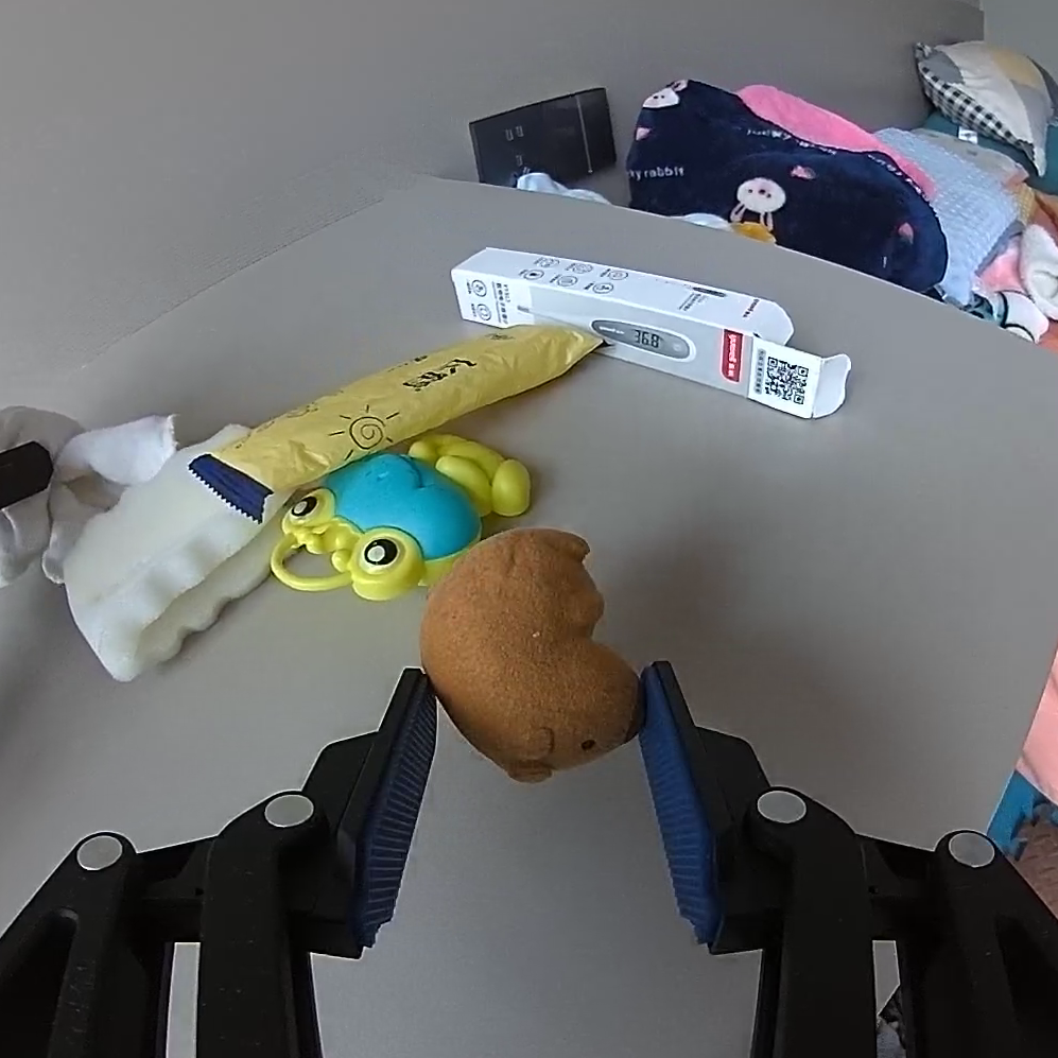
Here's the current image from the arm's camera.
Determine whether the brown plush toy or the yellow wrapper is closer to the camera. The brown plush toy
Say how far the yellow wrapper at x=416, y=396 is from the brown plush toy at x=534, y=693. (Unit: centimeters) Approximately 11.7 centimeters
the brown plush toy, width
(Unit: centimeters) Approximately 2.9 centimeters
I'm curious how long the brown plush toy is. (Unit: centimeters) Approximately 4.2 centimeters
